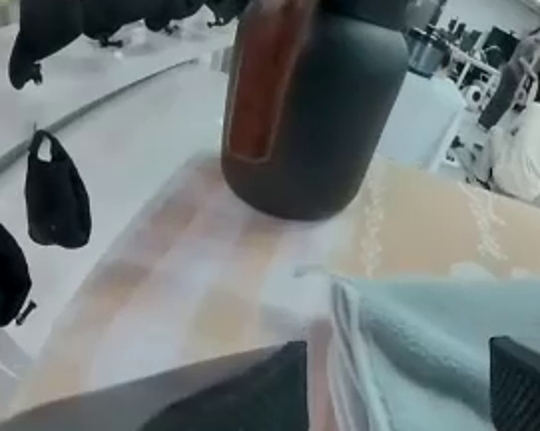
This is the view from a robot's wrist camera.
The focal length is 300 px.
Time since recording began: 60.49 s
**Estimate the camera's range to the point at x=309, y=78.**
Approx. 7.1in

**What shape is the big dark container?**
It is roughly cylindrical, with rounded edges at the bottom.

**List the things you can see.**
dark container, pale blue-green cloth, checked table covering, black gripper jaws, hanging black objects, background equipment

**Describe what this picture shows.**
A wrist or gripper camera looks over a table with a checked, pale orange and white covering, where a dark rounded container with a reddish-brown panel stands behind a folded pale blue-green cloth, with a cluttered room in the background.

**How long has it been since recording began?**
It has been 60.49 s since recording began.

